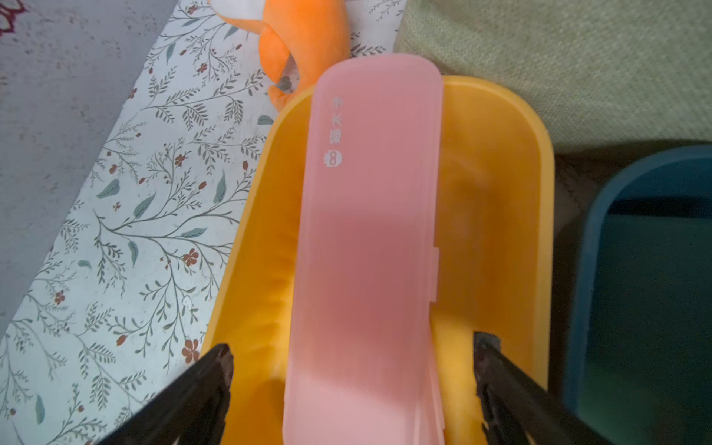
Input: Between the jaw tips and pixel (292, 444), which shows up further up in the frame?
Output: the jaw tips
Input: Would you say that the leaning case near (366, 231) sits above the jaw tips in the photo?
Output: yes
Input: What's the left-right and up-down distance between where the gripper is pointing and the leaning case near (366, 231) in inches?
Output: 0.3 inches right, 0.8 inches up
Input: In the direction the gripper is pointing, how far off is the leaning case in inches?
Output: 2.3 inches
